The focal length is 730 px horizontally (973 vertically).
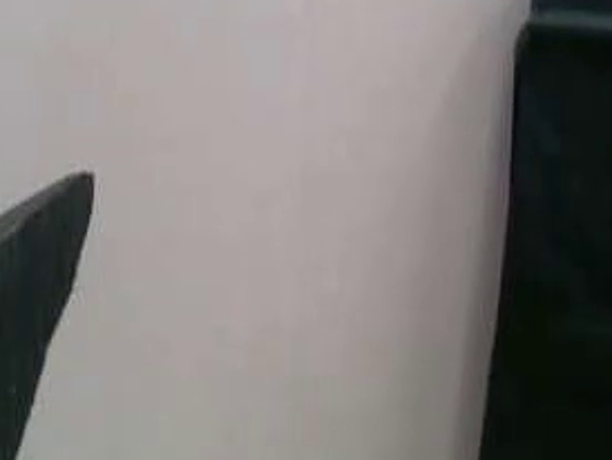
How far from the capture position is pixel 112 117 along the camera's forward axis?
0.36 metres

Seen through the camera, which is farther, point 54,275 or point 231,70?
point 231,70

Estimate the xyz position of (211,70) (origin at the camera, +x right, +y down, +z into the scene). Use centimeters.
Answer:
(-4.7, -6.0, 36.0)

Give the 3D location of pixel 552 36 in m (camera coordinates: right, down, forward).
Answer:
(0.124, -0.073, 0.358)

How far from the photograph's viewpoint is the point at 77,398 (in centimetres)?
38.3

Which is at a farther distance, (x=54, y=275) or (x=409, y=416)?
(x=409, y=416)

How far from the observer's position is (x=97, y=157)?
1.178 feet

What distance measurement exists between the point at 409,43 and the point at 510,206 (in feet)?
0.27

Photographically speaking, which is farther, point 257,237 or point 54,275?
point 257,237

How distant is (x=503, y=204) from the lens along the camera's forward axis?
40.4 centimetres

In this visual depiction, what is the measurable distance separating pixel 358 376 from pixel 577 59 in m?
0.17

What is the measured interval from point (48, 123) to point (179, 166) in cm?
6.5

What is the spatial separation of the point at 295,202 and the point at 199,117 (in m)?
0.06

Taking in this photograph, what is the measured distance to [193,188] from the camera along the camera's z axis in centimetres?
37.1

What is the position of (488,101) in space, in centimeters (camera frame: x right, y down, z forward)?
(9.9, -5.2, 38.9)

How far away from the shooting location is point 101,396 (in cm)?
38.5

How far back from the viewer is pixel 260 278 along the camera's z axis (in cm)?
38.7

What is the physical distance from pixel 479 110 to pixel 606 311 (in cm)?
10.4

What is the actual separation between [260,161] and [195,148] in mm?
33

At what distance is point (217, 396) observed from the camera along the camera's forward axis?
39.7cm

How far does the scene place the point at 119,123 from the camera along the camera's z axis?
35.8cm
